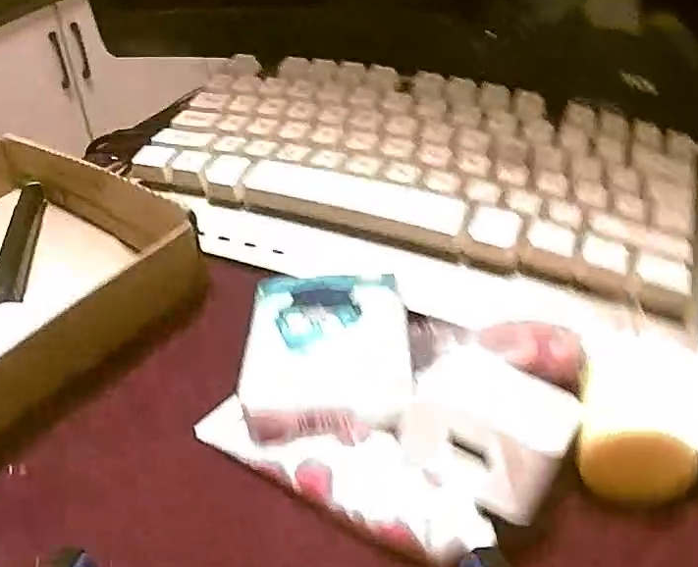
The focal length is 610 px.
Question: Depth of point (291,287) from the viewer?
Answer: about 23.0 centimetres

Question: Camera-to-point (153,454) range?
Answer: about 19.2 centimetres

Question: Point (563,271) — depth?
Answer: about 23.7 centimetres

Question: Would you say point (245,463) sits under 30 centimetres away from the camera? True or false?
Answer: true

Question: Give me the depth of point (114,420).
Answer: about 20.4 centimetres

